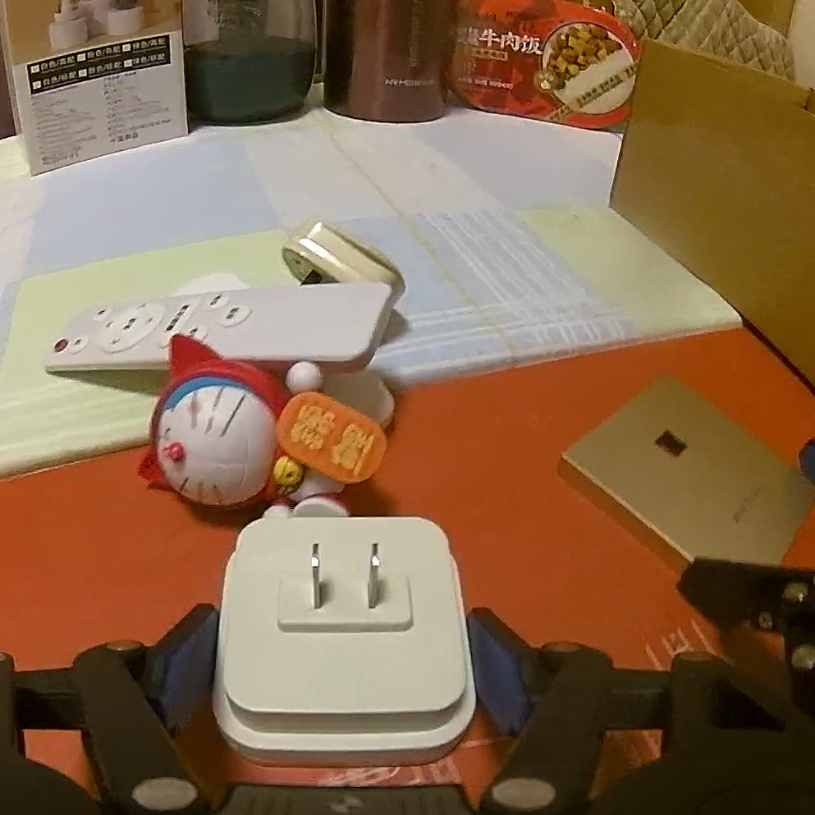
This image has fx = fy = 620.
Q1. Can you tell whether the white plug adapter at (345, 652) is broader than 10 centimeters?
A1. no

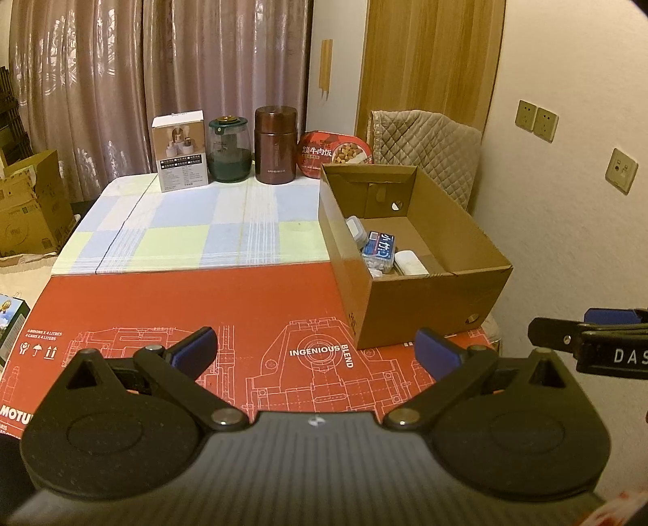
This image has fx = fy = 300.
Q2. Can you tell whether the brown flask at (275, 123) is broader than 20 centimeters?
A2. no

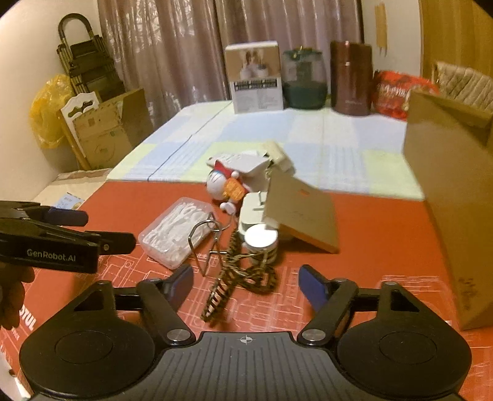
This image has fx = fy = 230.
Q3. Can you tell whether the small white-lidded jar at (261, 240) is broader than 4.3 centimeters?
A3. no

